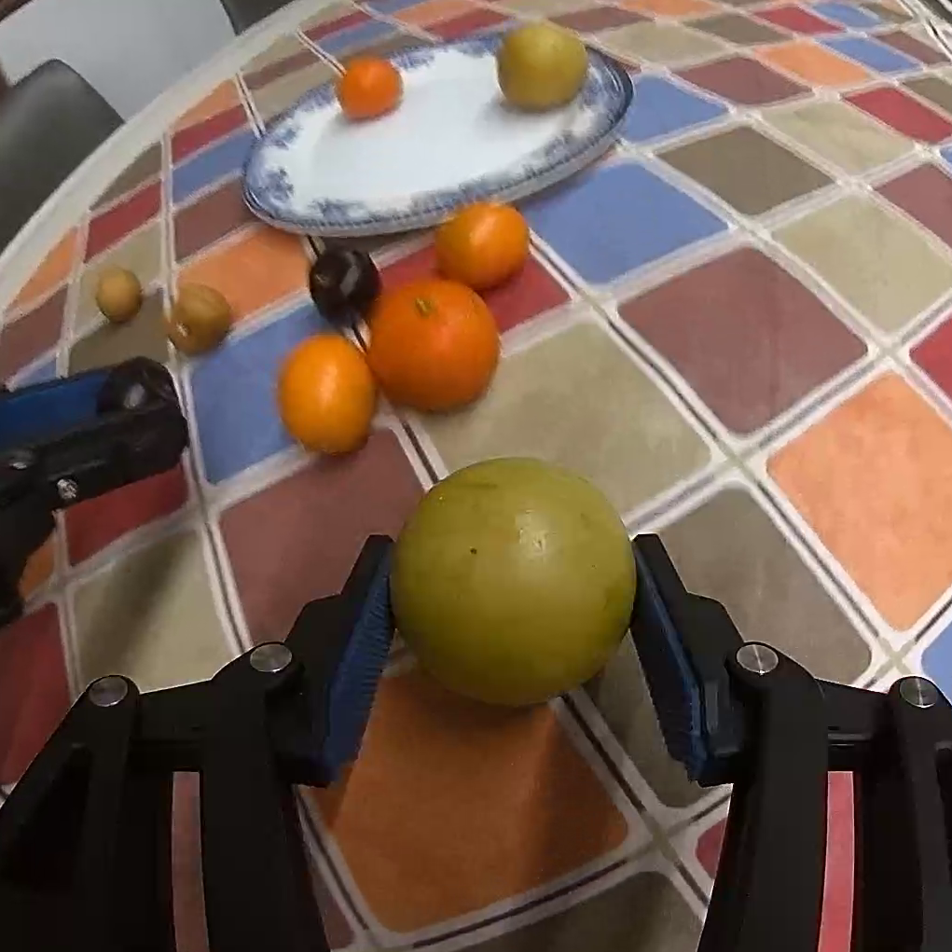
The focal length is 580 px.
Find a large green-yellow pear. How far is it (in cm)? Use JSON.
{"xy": [515, 592], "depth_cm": 8.3}
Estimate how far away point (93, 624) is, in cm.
15.2
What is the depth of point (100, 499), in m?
0.182
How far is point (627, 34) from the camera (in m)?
0.351
